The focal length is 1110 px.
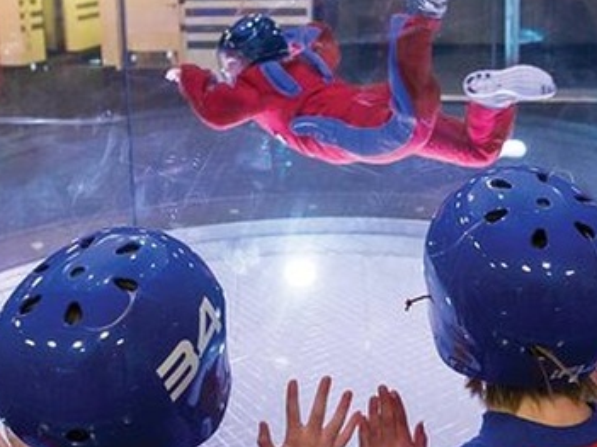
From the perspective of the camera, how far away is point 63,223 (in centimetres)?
480

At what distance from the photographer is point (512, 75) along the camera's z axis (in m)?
3.22

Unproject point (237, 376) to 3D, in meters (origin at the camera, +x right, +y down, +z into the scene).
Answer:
(-0.20, 0.49, 3.56)

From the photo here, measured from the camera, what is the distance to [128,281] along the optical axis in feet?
4.02

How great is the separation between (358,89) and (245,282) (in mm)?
1076

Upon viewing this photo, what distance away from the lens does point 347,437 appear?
1.51m

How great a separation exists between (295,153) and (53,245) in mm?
1156

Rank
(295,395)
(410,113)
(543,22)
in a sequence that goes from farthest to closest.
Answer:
(543,22) > (410,113) > (295,395)

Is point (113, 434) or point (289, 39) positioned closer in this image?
point (113, 434)

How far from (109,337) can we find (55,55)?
353cm

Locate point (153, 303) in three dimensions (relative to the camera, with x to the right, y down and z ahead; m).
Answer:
(-0.16, 0.09, 1.22)

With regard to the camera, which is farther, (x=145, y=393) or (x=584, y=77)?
(x=584, y=77)

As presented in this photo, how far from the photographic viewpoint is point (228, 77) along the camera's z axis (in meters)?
3.47

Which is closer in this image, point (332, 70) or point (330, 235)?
point (332, 70)

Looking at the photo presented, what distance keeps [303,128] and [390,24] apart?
436 millimetres

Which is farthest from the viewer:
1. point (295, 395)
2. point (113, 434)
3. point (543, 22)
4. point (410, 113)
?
point (543, 22)

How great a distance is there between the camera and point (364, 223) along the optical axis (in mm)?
4635

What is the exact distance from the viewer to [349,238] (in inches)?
178

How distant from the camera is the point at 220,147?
4403mm

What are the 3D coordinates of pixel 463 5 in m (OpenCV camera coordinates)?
(0.56, -0.74, 3.80)

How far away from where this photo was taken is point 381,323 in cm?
386

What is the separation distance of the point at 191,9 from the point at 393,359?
4.49 ft

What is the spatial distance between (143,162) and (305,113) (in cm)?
113
